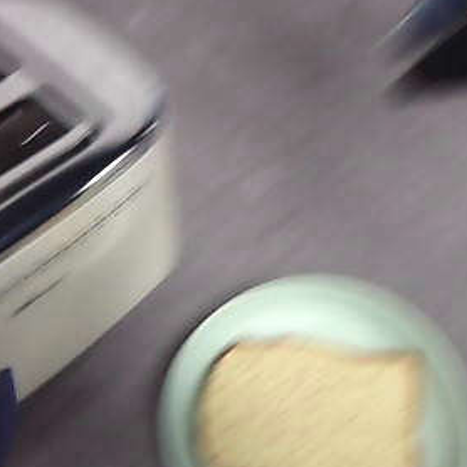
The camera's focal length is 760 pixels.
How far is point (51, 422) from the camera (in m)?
0.51
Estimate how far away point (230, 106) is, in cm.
66.9
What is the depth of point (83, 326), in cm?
48.7
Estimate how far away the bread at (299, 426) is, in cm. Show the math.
True size: about 14.6 cm
Opposite edges: (196, 415), (415, 440)
Size in the image = sqrt((415 - 196)^2 + (440 - 415)^2) = 220 px
Depth = focal length * true size / size in the image = 760 * 14.6 / 220 = 50.4 cm
